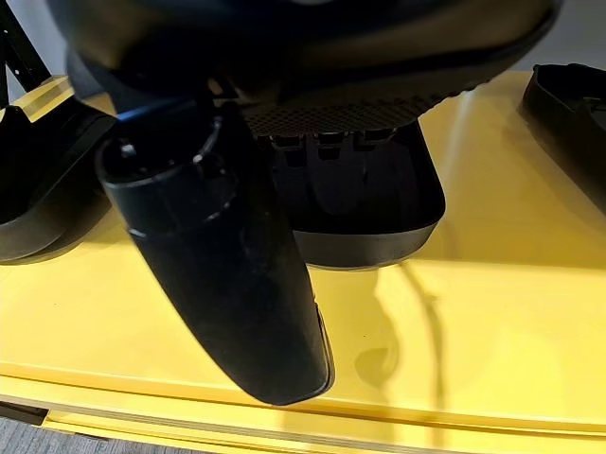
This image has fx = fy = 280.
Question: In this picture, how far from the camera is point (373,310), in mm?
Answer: 193 mm

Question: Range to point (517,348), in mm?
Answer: 173 mm

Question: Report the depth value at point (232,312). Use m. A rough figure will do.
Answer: 0.06 m

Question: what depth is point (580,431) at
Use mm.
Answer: 144 mm

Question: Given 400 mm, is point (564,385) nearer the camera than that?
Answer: yes

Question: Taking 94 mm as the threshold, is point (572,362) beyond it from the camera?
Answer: yes

